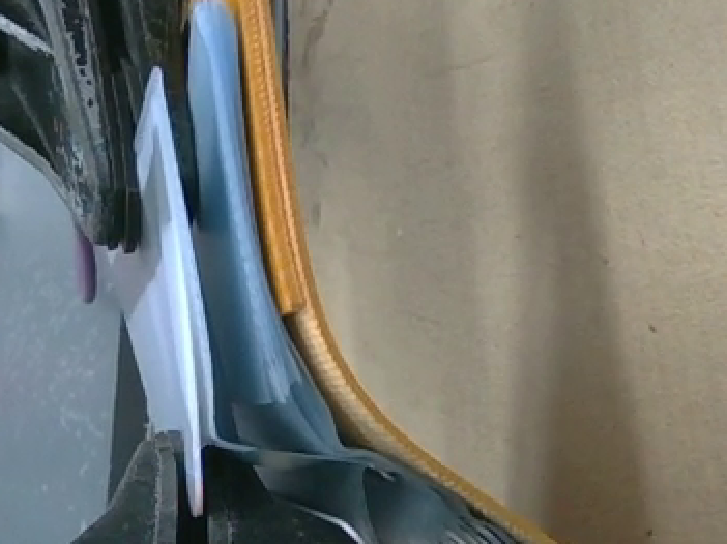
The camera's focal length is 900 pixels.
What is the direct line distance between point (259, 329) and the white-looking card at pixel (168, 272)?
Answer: It's about 0.017 meters.
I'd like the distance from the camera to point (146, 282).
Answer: About 0.141 meters from the camera.
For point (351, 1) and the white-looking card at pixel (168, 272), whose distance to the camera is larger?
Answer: Point (351, 1), it's more distant.
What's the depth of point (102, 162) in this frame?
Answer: Its depth is about 0.142 meters.
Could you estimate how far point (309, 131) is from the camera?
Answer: About 0.330 meters.
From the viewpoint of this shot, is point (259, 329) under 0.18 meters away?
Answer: yes
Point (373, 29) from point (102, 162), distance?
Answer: approx 0.181 meters
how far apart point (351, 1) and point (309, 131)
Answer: Estimated: 0.048 meters.
